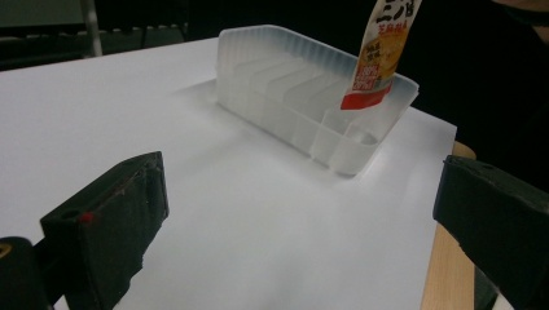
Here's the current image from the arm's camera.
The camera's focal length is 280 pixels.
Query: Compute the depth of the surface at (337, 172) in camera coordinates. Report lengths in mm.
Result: 325
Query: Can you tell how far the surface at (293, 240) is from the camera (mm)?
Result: 238
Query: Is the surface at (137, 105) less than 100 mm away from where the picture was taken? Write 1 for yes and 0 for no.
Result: 0
